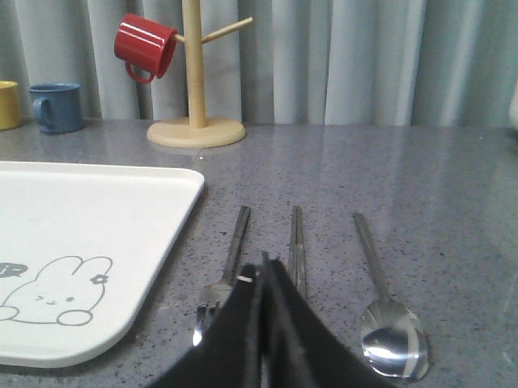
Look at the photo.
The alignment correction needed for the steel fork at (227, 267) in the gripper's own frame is 25 millimeters left and 84 millimeters down.
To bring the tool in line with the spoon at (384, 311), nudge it right.
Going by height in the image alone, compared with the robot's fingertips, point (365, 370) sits lower.
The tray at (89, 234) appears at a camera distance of 331 millimeters.
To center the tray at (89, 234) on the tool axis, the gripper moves 143 millimeters left and 84 millimeters down.
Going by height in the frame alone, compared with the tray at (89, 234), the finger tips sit lower.
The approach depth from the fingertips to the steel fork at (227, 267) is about 146 millimeters.
